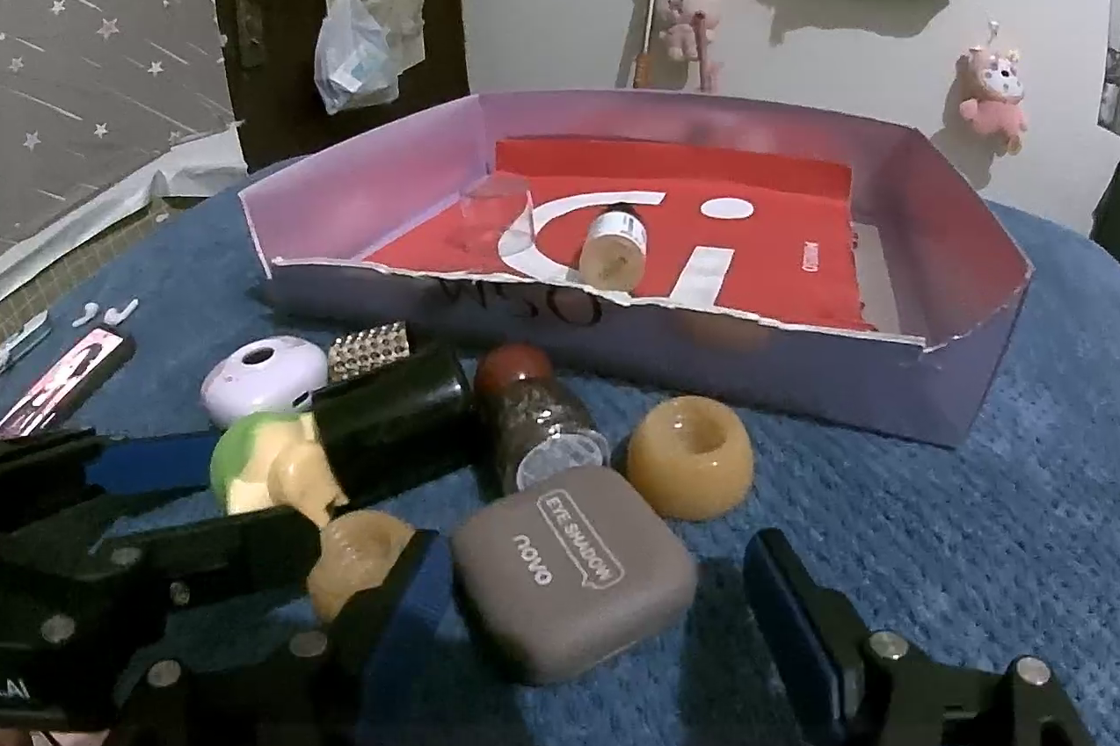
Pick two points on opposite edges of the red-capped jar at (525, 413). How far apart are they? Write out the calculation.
Real size ≈ 2.7 cm
Edge pixels: (485, 425), (578, 399)
Apparent size = √((578 - 485)² + (425 - 399)²) = 97 px
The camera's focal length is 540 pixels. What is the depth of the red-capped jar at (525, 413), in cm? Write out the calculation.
Distance = focal length · real size / apparent size = 540 · 2.7 / 97 = 15.0 cm
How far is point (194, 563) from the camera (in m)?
0.08
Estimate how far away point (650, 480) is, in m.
0.14
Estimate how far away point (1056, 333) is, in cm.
20.8
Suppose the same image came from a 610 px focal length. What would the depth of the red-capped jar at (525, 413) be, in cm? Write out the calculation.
Distance = focal length · real size / apparent size = 610 · 2.7 / 97 = 17.0 cm
